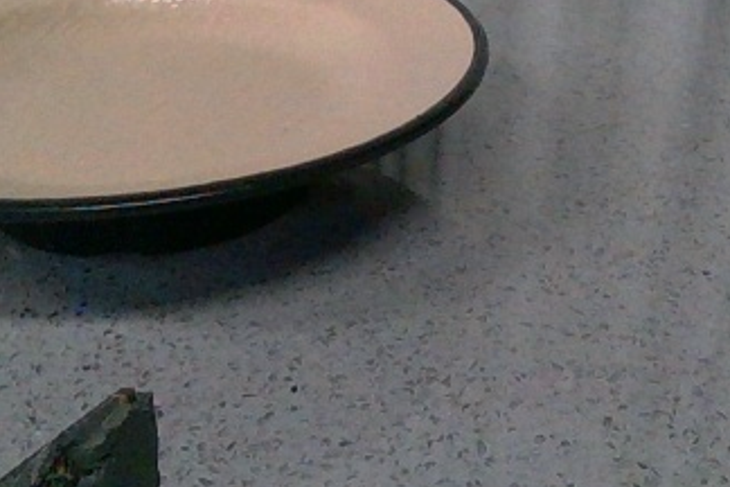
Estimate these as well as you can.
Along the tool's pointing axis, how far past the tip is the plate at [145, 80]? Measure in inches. Still 9.2 in.
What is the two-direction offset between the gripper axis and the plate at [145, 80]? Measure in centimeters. The sideways and vertical offset from the gripper's axis to the plate at [145, 80] is 11.3 cm to the left and 5.2 cm down.
